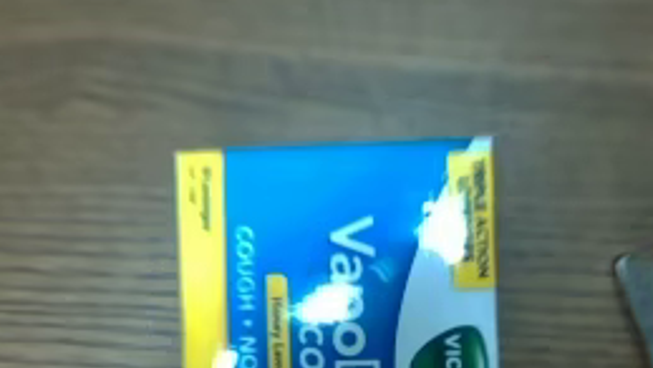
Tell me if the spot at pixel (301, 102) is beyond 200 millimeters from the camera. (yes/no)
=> Yes.
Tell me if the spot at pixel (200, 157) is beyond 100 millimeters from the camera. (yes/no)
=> Yes.
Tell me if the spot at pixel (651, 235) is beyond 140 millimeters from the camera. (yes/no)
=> Yes.
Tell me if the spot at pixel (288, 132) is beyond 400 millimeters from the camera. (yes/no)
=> No.
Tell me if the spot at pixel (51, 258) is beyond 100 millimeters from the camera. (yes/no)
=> Yes.
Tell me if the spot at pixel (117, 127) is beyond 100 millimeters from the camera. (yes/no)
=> Yes.
